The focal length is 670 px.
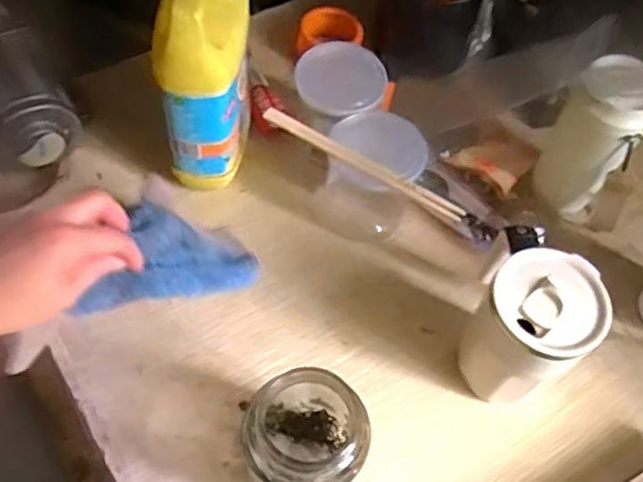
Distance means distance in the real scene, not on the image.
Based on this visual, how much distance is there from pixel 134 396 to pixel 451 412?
27.1cm

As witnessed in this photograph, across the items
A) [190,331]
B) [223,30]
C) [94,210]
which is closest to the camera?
[94,210]

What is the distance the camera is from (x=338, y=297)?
637 mm

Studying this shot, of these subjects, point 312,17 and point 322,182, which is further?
point 312,17

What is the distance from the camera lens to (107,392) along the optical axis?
1.881 feet

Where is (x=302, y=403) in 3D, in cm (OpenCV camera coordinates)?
(-1.5, 13.1, 54.1)

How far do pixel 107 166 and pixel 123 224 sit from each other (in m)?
0.206

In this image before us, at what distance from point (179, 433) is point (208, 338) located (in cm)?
8.6

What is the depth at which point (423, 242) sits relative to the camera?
66.7 centimetres

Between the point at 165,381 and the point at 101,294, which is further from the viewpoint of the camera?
the point at 165,381

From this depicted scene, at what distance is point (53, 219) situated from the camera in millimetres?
459

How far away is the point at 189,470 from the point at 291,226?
25.1 cm

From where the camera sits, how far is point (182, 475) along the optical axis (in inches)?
21.39

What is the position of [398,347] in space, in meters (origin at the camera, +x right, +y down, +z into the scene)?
(0.070, 0.097, 0.610)

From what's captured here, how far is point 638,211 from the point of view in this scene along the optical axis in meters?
0.712

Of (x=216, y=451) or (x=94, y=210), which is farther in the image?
(x=216, y=451)

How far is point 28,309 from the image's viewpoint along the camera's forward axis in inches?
17.82

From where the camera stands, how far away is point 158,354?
23.26 inches

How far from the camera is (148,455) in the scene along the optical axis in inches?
21.62

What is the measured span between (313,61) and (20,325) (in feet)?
1.181

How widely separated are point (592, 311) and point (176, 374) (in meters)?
0.342

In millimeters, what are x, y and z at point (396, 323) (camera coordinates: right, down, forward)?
(70, 76, 622)

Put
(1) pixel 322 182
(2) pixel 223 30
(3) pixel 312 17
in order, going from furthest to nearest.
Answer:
(3) pixel 312 17 → (1) pixel 322 182 → (2) pixel 223 30
